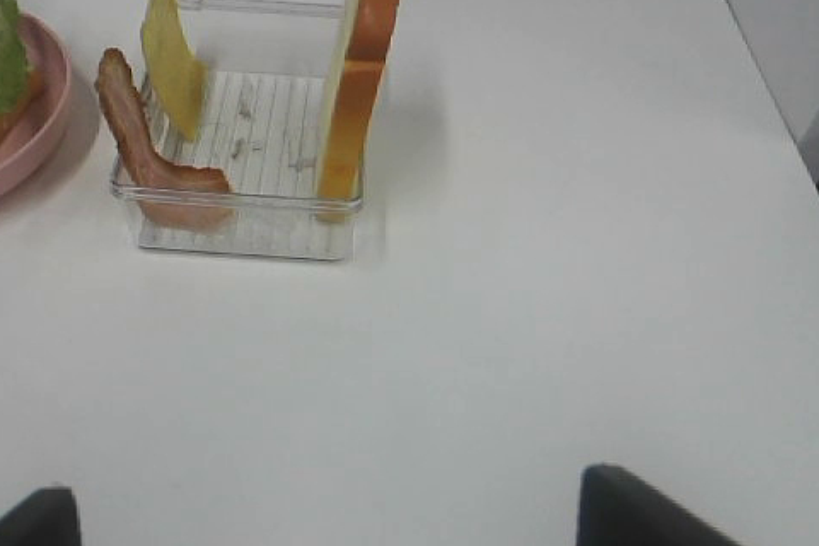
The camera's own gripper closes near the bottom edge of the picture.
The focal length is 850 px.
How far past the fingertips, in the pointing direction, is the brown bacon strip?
Something like 35.0 cm.
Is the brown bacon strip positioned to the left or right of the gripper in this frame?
Left, as far as I can tell.
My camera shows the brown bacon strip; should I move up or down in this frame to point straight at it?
That's a move up.
